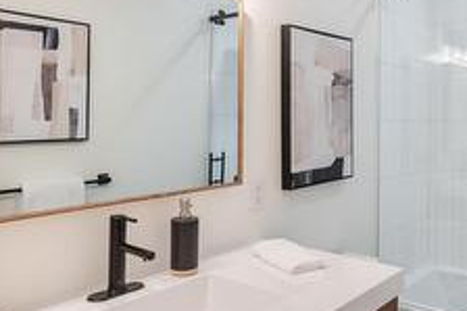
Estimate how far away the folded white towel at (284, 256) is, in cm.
158.1
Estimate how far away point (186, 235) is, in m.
1.44
